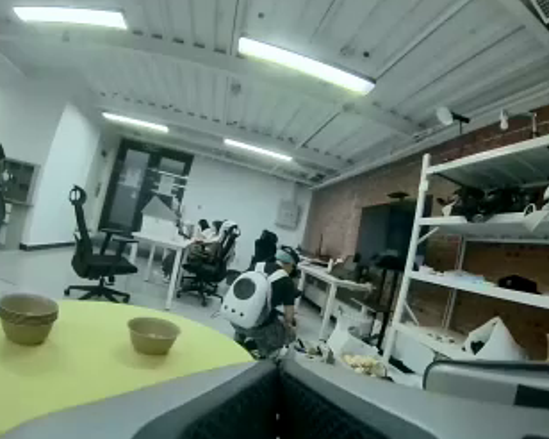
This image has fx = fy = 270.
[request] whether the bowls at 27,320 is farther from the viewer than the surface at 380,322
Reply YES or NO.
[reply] NO.
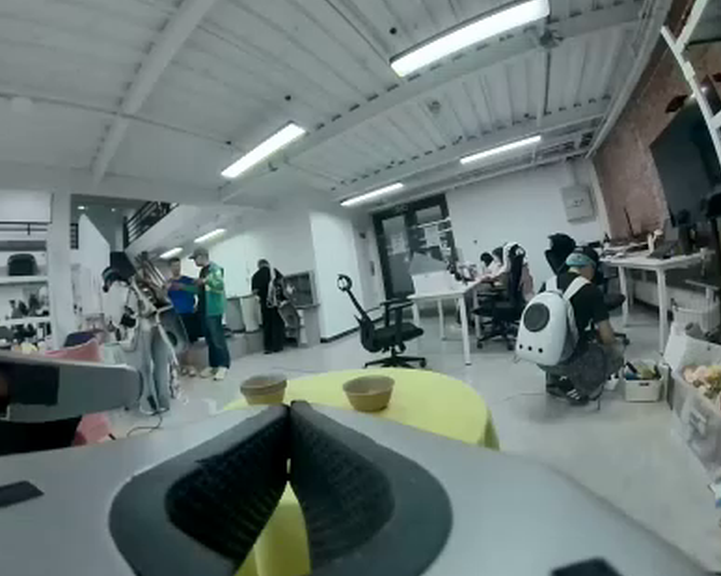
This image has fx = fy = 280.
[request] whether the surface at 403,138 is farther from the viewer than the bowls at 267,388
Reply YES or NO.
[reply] YES.
